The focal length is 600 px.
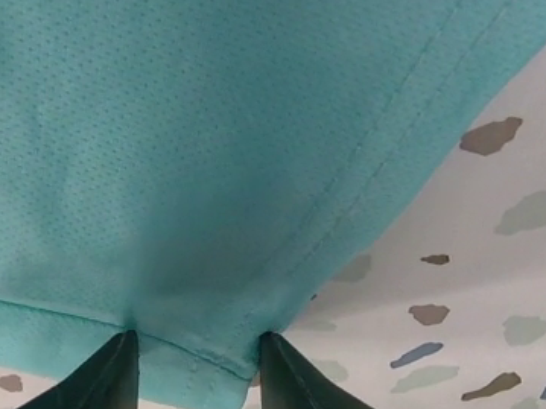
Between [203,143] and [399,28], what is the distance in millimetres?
36

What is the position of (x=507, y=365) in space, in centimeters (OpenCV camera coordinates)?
(6.6, 4.6, 17.3)

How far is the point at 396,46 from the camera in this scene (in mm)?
94

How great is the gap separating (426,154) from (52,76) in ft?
0.210

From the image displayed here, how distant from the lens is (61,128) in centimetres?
10.0

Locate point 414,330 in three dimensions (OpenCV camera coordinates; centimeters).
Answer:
(3.6, 3.3, 15.7)

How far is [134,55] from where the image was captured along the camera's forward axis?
92mm

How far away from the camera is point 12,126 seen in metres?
0.099

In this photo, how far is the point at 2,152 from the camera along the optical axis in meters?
0.102

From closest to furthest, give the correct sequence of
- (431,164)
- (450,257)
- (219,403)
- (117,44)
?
(117,44) → (431,164) → (450,257) → (219,403)

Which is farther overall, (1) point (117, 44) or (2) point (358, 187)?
(2) point (358, 187)

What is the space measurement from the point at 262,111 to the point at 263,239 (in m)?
0.030

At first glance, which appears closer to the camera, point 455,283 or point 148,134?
point 148,134

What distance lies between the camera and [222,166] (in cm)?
10.8

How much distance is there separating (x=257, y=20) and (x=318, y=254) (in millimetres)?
53

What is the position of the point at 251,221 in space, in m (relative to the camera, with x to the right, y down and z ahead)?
(-0.004, 0.003, 0.118)

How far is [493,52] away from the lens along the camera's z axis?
0.315 feet

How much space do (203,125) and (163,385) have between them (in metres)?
0.081

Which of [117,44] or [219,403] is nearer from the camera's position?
[117,44]

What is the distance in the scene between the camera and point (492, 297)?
0.484 ft

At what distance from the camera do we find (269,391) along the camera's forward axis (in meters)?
0.124

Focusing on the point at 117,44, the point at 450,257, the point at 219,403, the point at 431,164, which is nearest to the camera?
the point at 117,44
